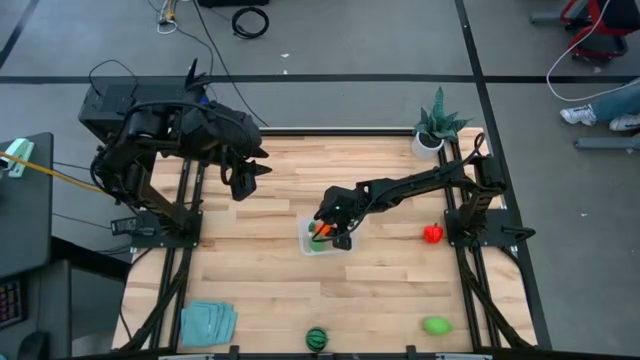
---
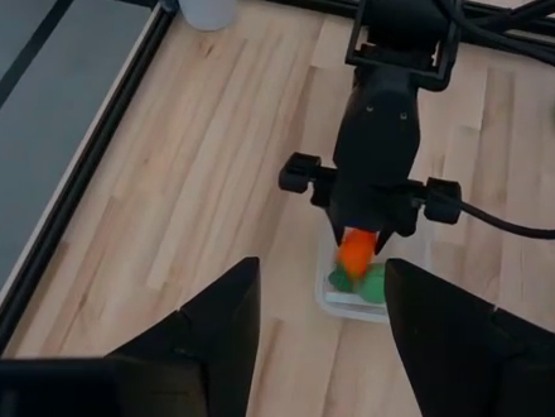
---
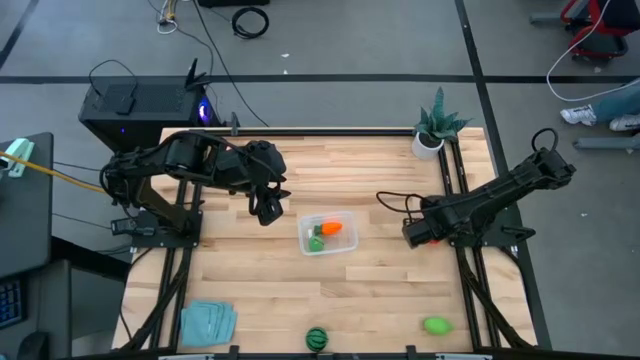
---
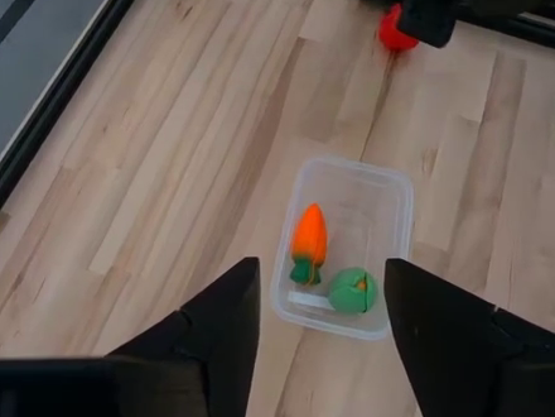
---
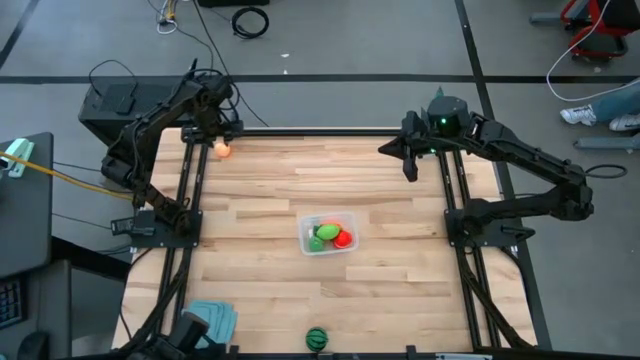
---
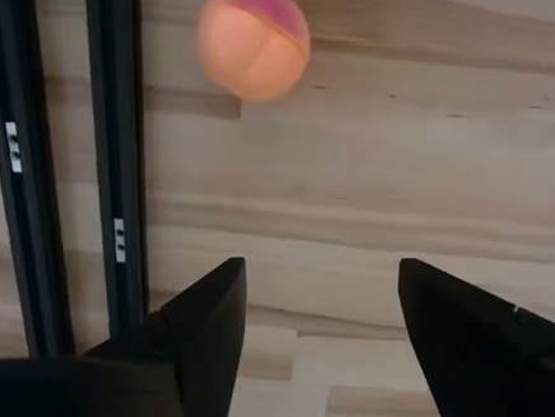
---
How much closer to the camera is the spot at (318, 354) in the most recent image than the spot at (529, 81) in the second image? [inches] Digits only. 13.7
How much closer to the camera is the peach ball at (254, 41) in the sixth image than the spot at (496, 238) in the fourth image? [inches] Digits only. 12.3
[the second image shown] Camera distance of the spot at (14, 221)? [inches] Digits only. 58.4
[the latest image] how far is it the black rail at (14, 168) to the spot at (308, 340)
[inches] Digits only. 8.4
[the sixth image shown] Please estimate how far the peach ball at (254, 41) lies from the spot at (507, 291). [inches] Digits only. 8.9
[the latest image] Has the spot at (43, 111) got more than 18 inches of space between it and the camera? nope
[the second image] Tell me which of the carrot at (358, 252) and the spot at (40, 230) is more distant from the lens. spot at (40, 230)
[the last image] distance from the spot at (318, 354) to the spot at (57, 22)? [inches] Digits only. 10.3
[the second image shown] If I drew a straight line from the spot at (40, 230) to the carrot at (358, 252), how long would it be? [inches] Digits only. 16.1
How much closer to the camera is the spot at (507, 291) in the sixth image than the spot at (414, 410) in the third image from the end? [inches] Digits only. 6.4
